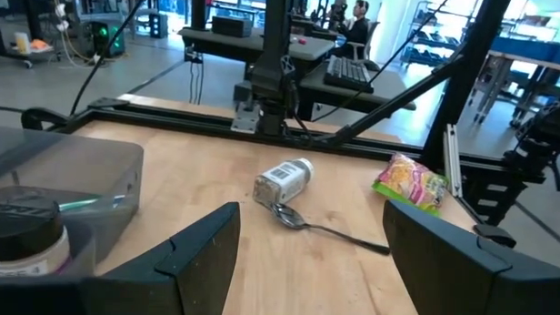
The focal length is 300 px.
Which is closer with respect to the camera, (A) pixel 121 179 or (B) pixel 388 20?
(A) pixel 121 179

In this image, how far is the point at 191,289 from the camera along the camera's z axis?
2.57 inches

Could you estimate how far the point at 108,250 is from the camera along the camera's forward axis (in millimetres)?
316

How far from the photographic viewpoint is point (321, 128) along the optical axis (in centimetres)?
74.4

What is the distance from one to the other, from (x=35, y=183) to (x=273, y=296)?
13.60 inches

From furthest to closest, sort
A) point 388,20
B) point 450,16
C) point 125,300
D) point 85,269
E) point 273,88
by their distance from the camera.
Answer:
point 388,20
point 450,16
point 273,88
point 85,269
point 125,300

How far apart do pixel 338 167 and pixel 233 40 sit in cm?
59.1

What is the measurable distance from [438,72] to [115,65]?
426.7 cm

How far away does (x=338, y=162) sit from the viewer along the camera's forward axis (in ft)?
1.971

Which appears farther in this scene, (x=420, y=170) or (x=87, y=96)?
(x=87, y=96)

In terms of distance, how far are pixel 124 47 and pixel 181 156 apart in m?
4.910

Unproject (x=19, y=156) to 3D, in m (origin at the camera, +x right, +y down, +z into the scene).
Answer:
(-0.325, -0.002, 0.366)

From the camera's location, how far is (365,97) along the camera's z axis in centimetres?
85.7

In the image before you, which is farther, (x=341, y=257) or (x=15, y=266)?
(x=341, y=257)

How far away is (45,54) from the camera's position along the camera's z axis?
3.493 m

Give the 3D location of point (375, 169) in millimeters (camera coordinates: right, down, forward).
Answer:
(195, 25, 597)

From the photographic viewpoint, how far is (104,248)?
303mm

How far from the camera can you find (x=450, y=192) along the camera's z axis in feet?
1.834

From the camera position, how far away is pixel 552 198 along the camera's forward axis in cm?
244.3

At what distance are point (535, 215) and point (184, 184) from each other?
270.3cm

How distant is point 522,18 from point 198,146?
561.7 centimetres

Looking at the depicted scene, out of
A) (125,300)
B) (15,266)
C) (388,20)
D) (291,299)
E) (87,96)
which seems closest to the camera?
(125,300)

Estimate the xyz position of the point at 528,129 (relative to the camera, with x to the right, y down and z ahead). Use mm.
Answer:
(559, -62, 650)
